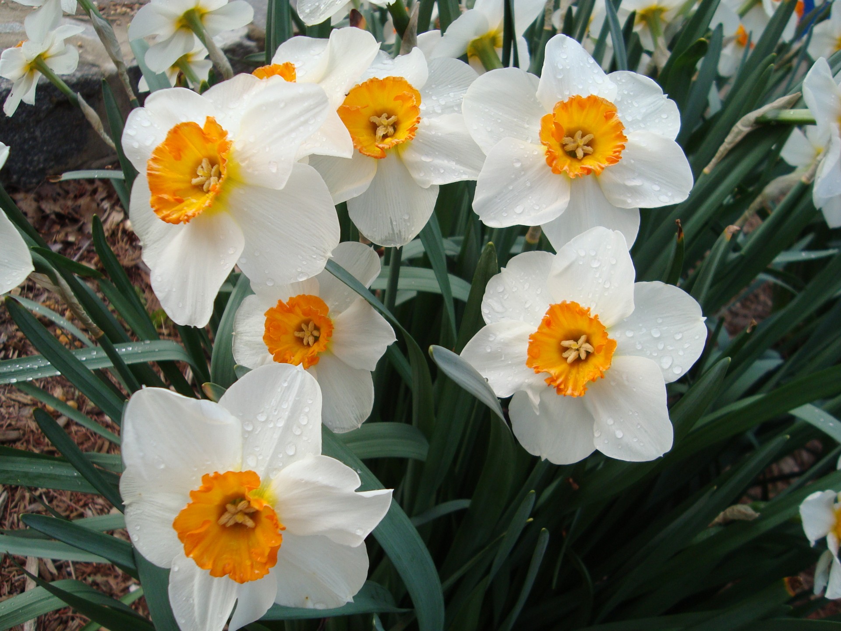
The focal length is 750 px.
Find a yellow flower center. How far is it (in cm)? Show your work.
Position in the image: (231, 526)
Edges: (203, 475), (256, 578)
Apparent size = √((256 − 203)² + (578 − 475)²) = 116 px
Physical size ≈ 3.6 cm
Distance = focal length × physical size / apparent size = 750 × 3.6 / 116 = 23.3 cm
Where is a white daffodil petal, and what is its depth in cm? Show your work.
Position in the image: (185, 257)
Edges: (143, 178), (212, 312)
Apparent size = √((212 − 143)² + (312 − 178)²) = 151 px
Physical size ≈ 5.0 cm
Distance = focal length × physical size / apparent size = 750 × 5.0 / 151 = 24.8 cm
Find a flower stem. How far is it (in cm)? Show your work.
Position in the image: (209, 43)
Edges: (187, 12), (231, 76)
Apparent size = √((231 − 187)² + (76 − 12)²) = 78 px
Physical size ≈ 3.5 cm
Distance = focal length × physical size / apparent size = 750 × 3.5 / 78 = 33.7 cm
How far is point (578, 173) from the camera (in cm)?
26.9
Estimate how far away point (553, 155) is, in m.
0.27
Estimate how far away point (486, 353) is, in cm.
27.0
